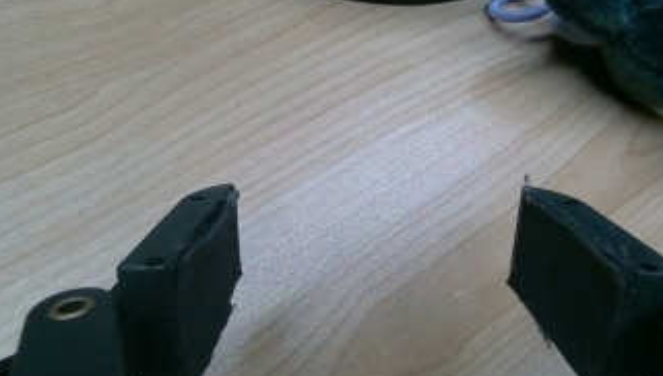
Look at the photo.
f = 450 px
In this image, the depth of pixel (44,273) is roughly 12.4 cm.
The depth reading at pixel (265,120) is 15.7 cm.
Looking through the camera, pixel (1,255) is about 12.7 cm away.
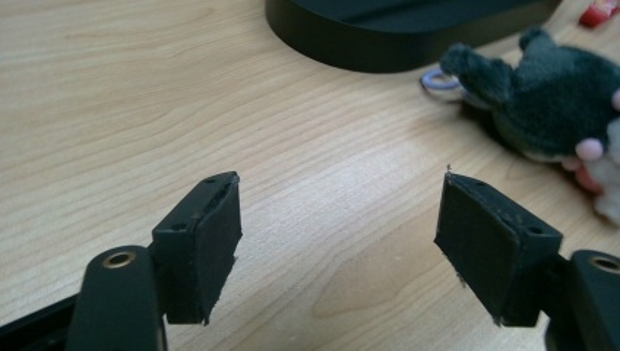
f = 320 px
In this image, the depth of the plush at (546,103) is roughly 15.7 cm.
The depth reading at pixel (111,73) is 18.7 cm.
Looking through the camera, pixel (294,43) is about 21.7 cm away.
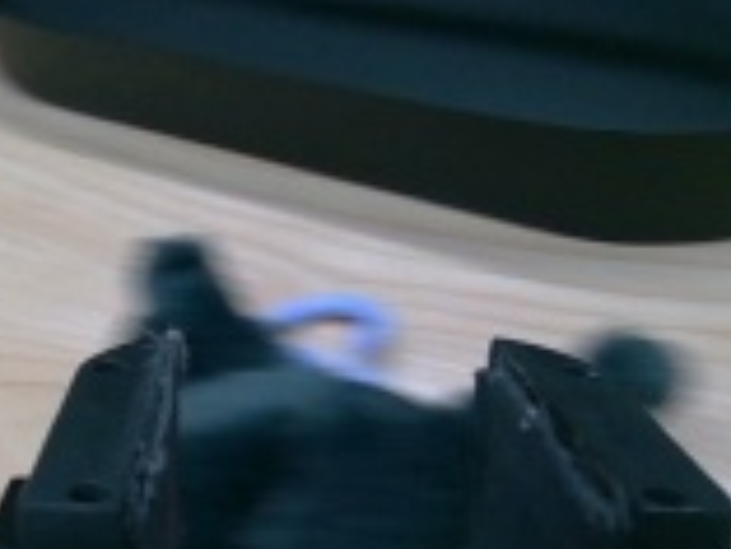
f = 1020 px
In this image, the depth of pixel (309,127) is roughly 24.5 cm.
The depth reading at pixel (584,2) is 28.9 cm.
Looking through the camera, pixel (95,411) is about 8.5 cm away.
